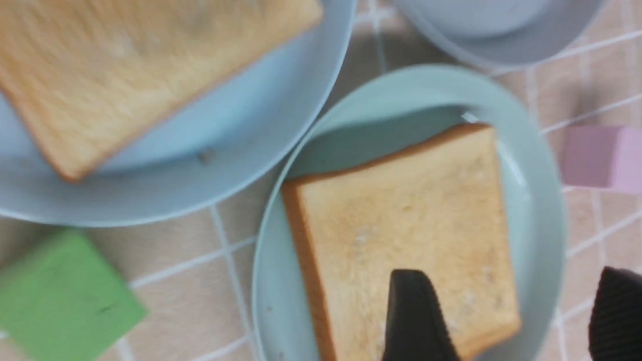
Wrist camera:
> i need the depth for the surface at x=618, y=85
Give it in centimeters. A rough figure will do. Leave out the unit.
37
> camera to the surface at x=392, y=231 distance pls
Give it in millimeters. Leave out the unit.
232
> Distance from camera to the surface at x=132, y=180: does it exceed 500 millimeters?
no
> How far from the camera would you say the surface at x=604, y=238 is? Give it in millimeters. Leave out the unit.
364
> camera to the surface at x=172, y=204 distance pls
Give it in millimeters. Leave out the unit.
193
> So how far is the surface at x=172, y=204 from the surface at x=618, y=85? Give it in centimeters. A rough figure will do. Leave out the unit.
32
